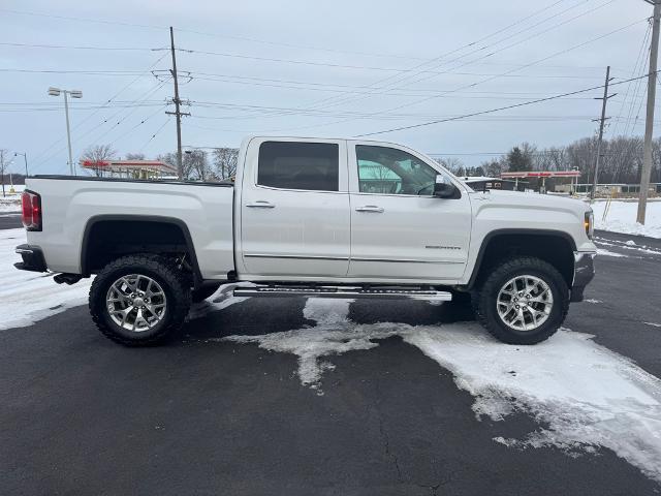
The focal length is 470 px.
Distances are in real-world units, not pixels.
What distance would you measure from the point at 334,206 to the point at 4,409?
319cm

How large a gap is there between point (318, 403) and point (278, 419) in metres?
0.36

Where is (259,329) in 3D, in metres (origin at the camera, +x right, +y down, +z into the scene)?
(-0.81, 0.93, 5.35)

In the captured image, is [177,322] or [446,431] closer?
[446,431]

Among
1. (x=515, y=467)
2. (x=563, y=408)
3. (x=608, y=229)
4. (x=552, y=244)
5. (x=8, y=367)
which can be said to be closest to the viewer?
(x=515, y=467)

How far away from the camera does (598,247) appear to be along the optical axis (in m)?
14.9

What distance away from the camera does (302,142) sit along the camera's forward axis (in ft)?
16.2

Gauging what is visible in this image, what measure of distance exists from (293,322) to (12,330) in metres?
3.16

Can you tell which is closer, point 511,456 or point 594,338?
point 511,456

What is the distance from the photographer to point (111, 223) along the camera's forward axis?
4.74m

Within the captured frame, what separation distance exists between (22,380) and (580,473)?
168 inches

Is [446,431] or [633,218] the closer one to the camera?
[446,431]

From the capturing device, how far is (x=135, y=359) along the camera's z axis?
175 inches

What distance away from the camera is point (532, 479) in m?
2.68

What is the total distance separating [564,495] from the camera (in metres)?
2.54

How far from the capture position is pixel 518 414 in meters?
3.41

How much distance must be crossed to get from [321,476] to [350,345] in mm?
2135

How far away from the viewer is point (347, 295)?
4770 mm

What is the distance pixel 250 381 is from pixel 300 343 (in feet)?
3.22

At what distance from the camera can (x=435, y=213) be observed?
474cm

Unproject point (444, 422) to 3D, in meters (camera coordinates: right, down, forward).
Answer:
(0.81, 1.24, 3.31)

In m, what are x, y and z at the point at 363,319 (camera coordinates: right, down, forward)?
(0.40, 0.89, 5.77)

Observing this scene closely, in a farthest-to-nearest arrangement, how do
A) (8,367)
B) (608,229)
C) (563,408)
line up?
(608,229) → (8,367) → (563,408)
